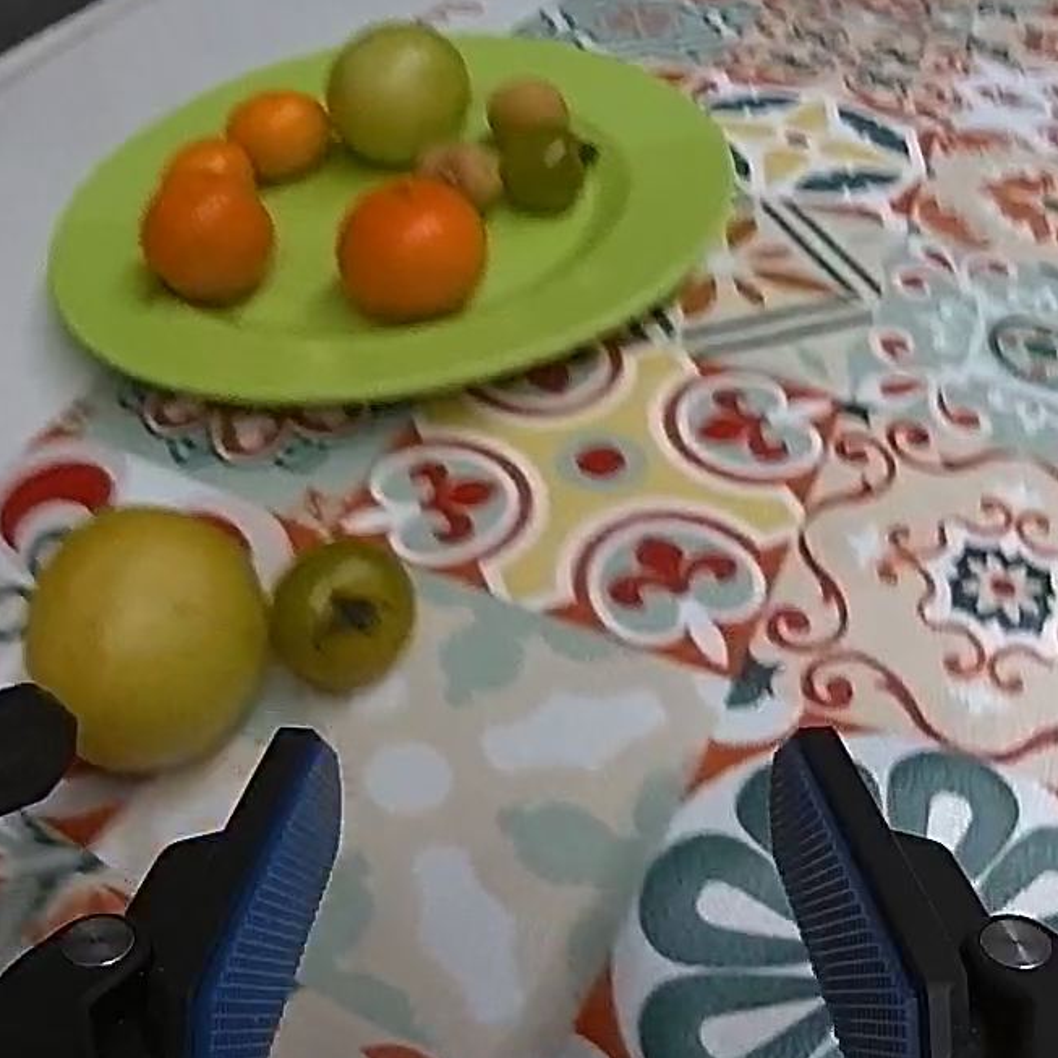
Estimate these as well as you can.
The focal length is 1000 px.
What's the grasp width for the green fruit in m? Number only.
0.027
